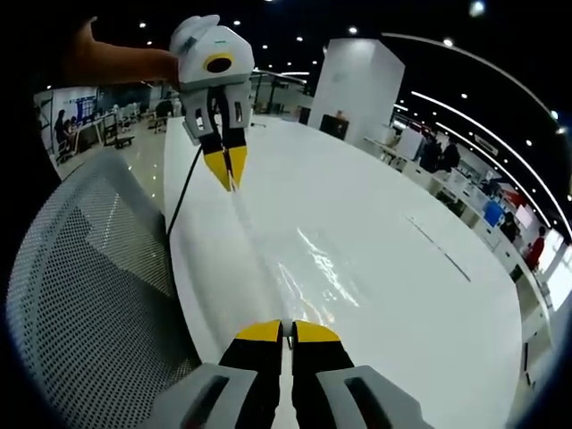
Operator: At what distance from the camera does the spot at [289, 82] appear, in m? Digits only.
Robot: 4.14
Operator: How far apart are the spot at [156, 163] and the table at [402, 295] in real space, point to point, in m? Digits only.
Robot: 3.06
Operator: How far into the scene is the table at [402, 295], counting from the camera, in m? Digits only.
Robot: 0.26
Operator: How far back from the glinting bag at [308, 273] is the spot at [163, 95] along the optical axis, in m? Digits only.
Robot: 3.17
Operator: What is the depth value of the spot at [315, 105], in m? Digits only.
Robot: 2.27
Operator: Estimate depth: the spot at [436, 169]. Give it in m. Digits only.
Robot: 1.65
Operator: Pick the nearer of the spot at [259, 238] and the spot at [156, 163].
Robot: spot at [259, 238]
